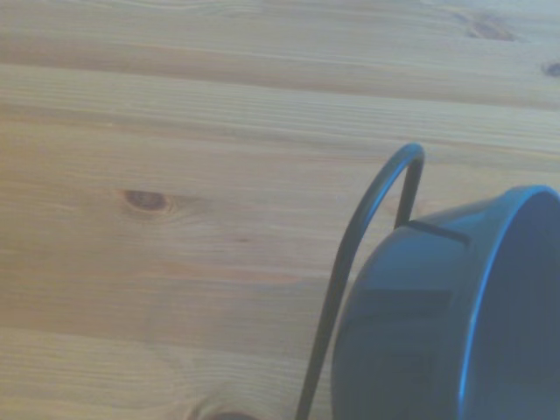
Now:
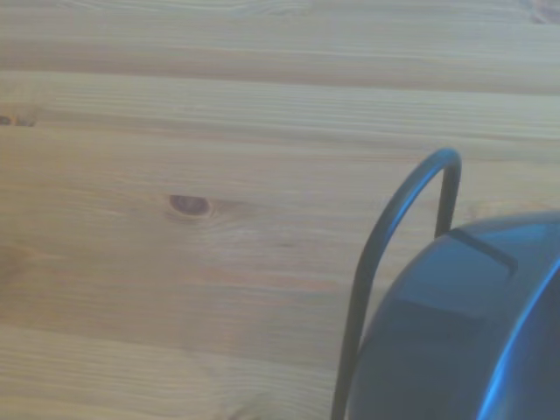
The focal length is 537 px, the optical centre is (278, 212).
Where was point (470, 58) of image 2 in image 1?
[411, 67]
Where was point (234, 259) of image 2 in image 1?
[193, 254]
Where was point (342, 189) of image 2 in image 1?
[297, 187]
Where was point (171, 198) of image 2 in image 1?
[127, 193]
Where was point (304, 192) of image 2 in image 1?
[260, 189]
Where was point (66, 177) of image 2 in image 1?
[14, 170]
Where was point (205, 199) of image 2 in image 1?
[161, 195]
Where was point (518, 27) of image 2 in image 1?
[454, 40]
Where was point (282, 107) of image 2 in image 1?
[236, 106]
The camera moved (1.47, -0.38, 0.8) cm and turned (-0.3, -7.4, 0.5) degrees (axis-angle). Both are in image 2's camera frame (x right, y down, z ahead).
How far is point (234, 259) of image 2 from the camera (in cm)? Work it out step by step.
Same point in image 1: (193, 254)
Lens distortion: small
With the camera's turn undone = (193, 254) rotated by (0.3, 7.4, -0.5) degrees = (263, 251)
Shift in x = 263 − 234 = 29 px
Pixels from centre = 263 − 278 = -15 px
Depth = (focal length × move right − pixels from centre × move ahead) / shift = (537 × 1.47 − (-15) × 0.8) / 29 = (789.39 − (-12)) / 29 = 801.39 / 29 = 27.6 cm
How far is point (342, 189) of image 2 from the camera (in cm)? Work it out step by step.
Same point in image 1: (297, 187)
Lens distortion: small
With the camera's turn undone = (297, 187) rotated by (0.3, 7.4, -0.5) degrees = (367, 183)
Shift in x = 367 − 342 = 25 px
Pixels from centre = 367 − 278 = 89 px
Depth = (focal length × move right − pixels from centre × move ahead) / shift = (537 × 1.47 − 89 × 0.8) / 25 = (789.39 − 71.2) / 25 = 718.19 / 25 = 28.7 cm
